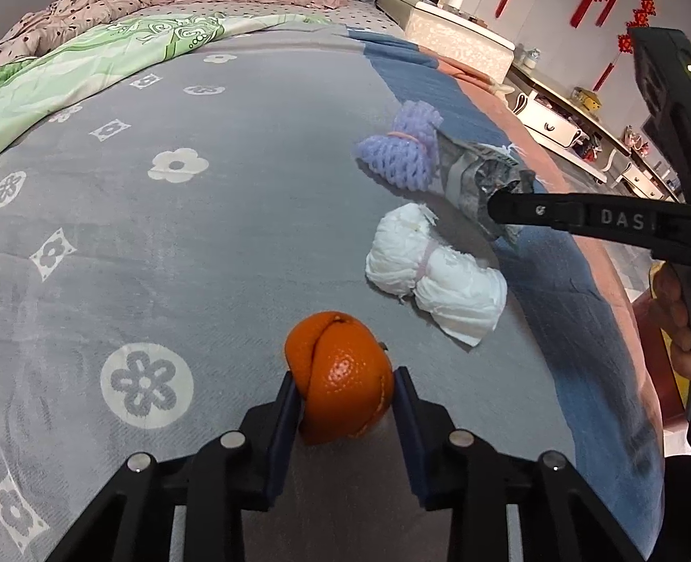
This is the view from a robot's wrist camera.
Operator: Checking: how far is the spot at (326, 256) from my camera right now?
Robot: 18.8 cm.
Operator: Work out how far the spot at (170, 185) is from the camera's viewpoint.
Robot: I'd say 19.2 cm.
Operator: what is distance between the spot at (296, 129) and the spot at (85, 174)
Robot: Looks like 18.7 cm.
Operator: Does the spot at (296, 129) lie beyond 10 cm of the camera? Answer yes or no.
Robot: Yes.
